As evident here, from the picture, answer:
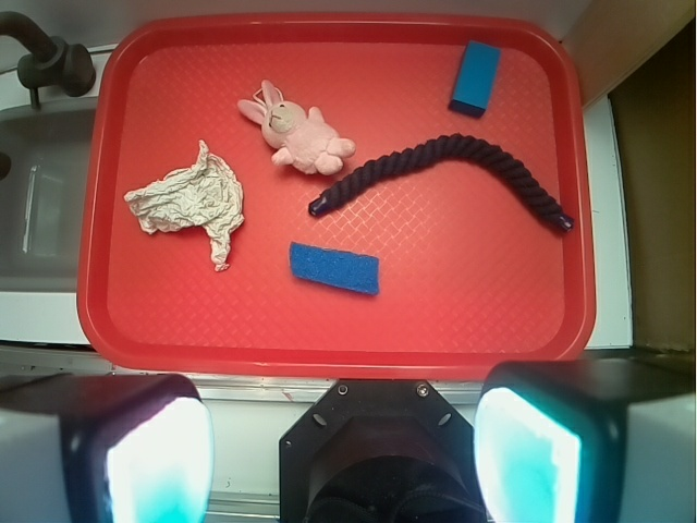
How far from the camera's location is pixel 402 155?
28.4cm

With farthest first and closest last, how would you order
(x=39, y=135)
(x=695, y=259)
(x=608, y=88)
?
(x=39, y=135) > (x=608, y=88) > (x=695, y=259)

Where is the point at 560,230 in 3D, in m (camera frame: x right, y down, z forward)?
(0.186, -0.029, 0.283)

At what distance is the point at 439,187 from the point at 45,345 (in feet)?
1.16

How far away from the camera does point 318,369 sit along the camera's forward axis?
0.26 m

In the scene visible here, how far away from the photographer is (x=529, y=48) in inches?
11.93

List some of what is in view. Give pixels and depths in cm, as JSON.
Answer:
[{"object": "smooth solid-blue rectangular block", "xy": [475, 77], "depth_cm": 29.3}, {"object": "red plastic tray", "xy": [328, 339], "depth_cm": 27.8}, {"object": "rough blue sponge", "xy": [334, 268], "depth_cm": 27.0}]

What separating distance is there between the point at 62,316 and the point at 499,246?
1.194 feet

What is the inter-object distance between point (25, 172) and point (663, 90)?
0.53m

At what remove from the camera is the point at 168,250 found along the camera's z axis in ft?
0.94

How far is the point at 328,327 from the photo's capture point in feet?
0.91

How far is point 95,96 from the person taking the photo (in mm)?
305

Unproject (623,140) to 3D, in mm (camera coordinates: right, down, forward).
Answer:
(256, -111, 292)

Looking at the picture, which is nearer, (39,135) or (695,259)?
(695,259)

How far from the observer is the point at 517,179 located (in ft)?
0.91

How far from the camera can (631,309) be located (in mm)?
282

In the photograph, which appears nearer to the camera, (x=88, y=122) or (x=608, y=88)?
(x=608, y=88)
